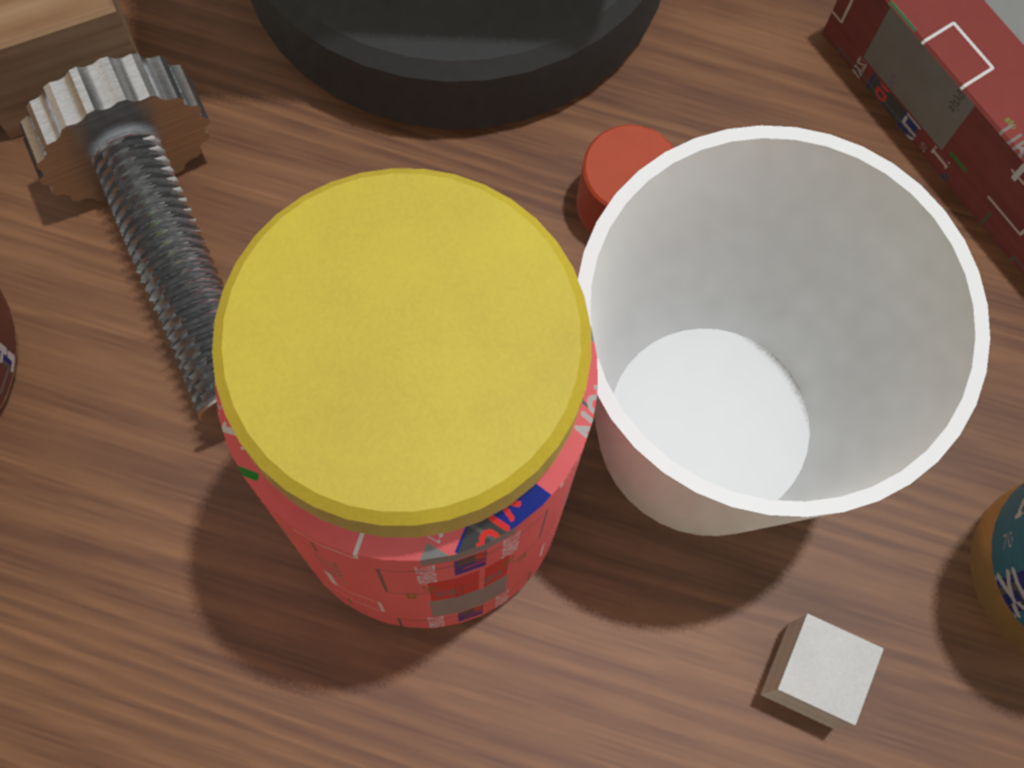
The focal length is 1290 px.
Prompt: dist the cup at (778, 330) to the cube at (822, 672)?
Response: about 9.2 cm

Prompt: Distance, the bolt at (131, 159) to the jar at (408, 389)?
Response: about 15.7 cm

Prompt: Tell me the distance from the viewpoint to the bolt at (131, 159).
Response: about 34.2 cm

